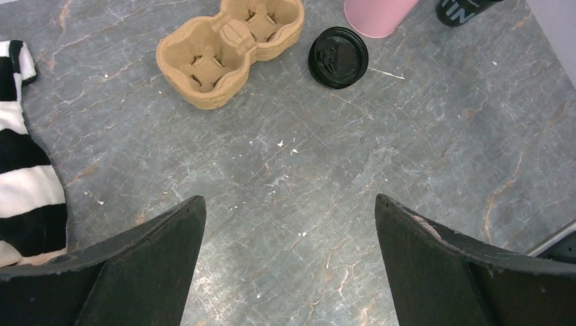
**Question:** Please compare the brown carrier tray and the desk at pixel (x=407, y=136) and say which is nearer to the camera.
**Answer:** the brown carrier tray

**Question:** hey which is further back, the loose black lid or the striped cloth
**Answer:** the loose black lid

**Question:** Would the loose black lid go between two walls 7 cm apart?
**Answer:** no

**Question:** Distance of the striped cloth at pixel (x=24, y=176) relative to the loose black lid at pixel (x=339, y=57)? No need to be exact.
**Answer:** 46 cm

